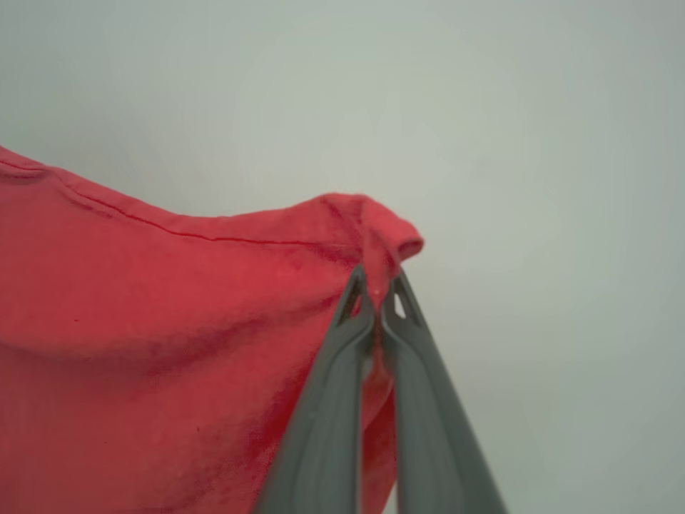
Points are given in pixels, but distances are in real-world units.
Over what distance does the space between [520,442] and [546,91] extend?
354 millimetres

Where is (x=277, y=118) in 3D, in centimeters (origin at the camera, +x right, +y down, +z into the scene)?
(-5.9, -12.6, 32.0)

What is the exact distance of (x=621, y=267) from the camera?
285 millimetres

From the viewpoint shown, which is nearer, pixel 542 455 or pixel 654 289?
pixel 654 289

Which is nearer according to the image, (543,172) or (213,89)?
(543,172)

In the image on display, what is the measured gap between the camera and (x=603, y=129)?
28.0cm

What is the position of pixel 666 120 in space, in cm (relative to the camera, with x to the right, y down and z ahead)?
(27.9, -11.8, 26.6)

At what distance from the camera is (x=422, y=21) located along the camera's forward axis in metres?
0.27

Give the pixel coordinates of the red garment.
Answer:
[135, 300]

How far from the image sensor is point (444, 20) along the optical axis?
11.02 inches

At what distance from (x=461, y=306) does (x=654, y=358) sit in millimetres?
194

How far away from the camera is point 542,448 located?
0.35 metres

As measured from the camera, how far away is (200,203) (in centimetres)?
36.8

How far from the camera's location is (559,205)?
283mm

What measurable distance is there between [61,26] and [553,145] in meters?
0.49

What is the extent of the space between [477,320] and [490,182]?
13.3cm

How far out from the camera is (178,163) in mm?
361
